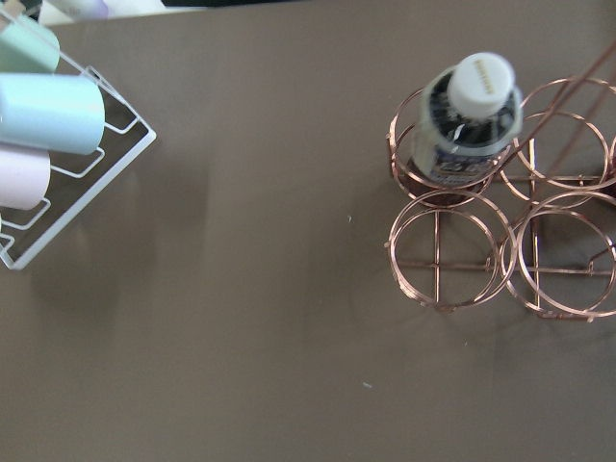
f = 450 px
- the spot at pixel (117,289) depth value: 53 cm
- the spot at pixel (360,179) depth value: 49 cm
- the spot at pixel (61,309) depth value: 54 cm
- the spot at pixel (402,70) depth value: 51 cm
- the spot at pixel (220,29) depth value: 60 cm
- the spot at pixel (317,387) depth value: 44 cm
